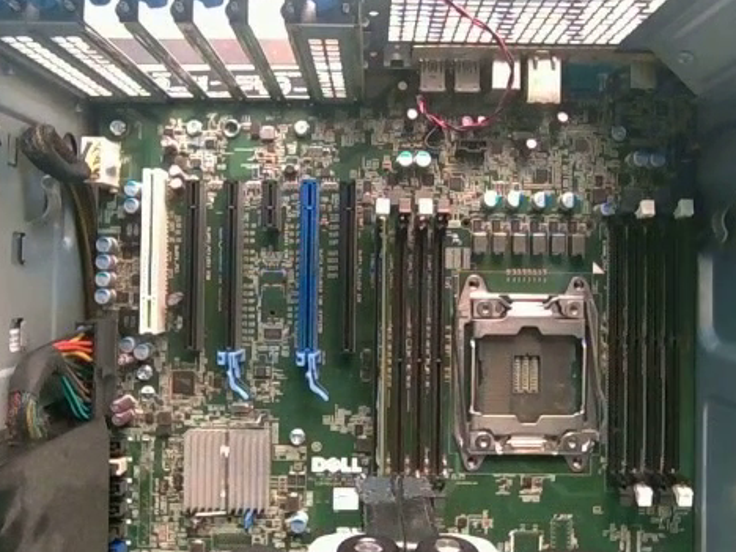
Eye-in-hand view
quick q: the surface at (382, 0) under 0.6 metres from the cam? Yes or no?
yes
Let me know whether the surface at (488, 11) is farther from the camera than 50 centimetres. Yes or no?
no
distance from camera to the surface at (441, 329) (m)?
0.331
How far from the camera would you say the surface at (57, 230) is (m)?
0.308
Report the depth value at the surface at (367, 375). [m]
0.332
